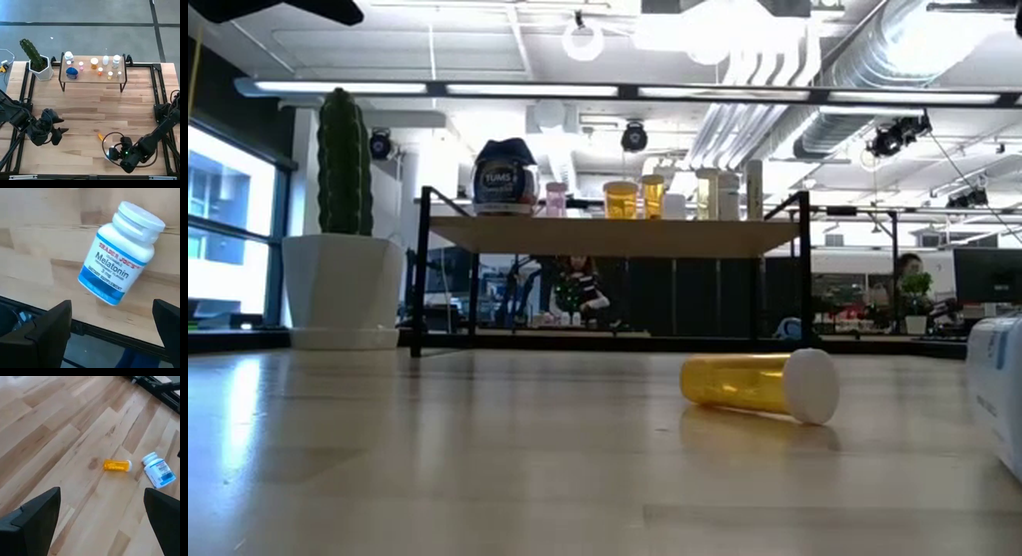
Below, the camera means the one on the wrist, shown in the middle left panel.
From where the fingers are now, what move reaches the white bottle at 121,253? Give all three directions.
right 0.7 cm, then up 3.0 cm, then forward 2.9 cm
